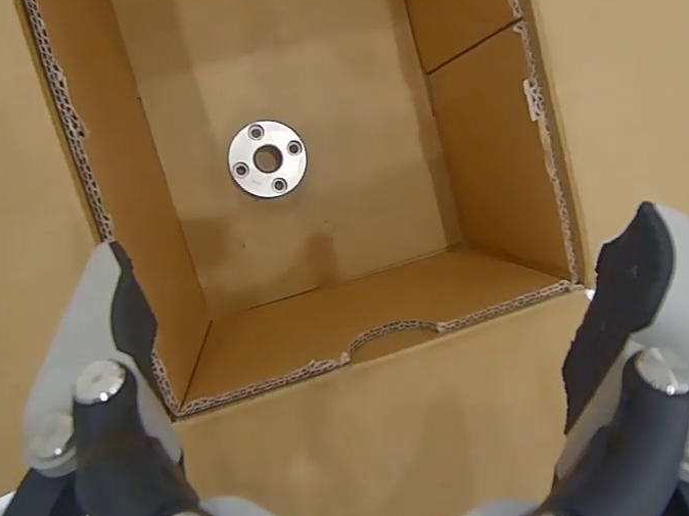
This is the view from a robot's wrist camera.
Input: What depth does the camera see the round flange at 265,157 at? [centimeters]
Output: 36.8 centimeters
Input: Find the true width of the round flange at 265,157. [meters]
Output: 0.055 meters
